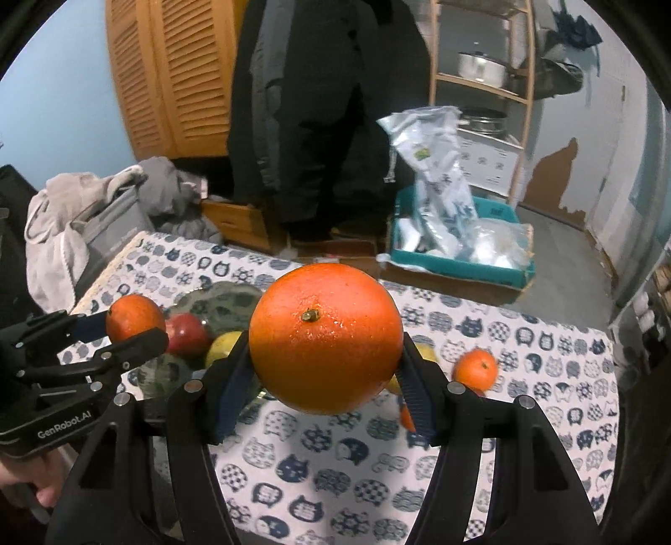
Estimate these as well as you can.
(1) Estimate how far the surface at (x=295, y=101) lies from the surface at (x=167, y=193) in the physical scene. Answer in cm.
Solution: 57.8 centimetres.
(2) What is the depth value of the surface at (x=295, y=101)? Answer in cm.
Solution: 46.2 centimetres.
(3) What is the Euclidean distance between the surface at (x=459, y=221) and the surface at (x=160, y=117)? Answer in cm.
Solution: 106.4 centimetres.
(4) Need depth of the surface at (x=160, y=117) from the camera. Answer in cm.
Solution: 71.2 centimetres.
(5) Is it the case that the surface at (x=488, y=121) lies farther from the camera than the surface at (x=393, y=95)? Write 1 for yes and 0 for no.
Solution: 1
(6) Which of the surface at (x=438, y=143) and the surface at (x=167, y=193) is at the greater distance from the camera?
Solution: The surface at (x=167, y=193).
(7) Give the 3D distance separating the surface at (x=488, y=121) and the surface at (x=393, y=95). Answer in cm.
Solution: 37.1 centimetres.
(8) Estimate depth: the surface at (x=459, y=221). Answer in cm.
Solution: 51.9 centimetres.
